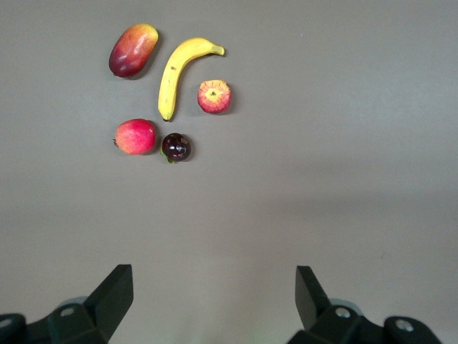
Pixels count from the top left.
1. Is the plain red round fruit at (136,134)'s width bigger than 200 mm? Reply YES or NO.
NO
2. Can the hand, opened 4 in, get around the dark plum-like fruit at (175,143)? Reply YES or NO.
YES
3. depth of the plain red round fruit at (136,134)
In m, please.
about 0.555 m
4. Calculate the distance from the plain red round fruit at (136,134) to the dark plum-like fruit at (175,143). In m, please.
about 0.080 m
